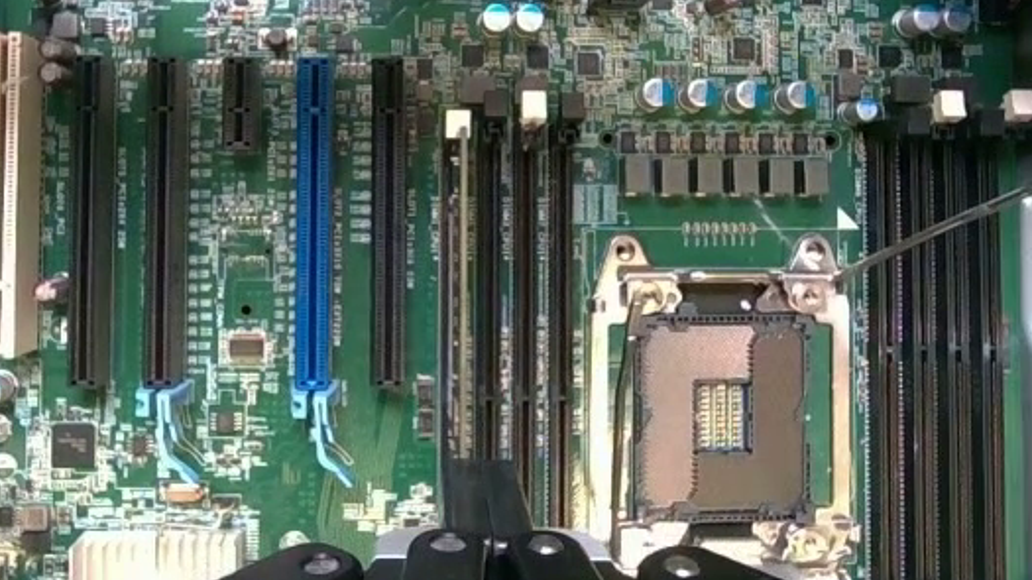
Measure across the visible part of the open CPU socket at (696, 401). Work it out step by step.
Real size ≈ 7.7 cm
Edges: (589, 403), (849, 400)
Apparent size = √((849 − 589)² + (403 − 400)²) = 260 px
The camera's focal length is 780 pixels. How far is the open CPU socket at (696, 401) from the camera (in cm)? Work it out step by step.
Distance = focal length × real size ÷ apparent size = 780 × 7.7 ÷ 260 = 23.1 cm
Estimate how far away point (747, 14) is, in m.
0.226
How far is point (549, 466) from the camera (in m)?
0.217
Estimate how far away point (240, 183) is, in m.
0.219
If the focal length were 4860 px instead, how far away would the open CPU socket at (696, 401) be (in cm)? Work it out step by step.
Distance = focal length × real size ÷ apparent size = 4860 × 7.7 ÷ 260 = 143.9 cm
